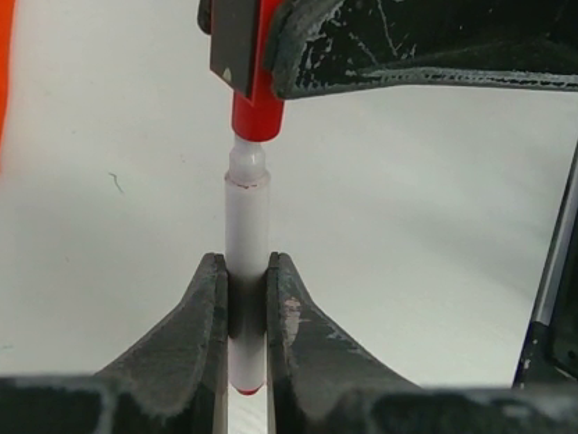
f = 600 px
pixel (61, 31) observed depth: 0.443 meters
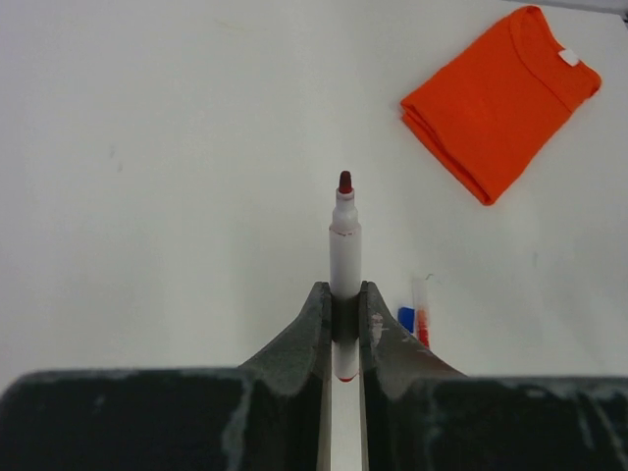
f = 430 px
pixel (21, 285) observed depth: 0.329 meters
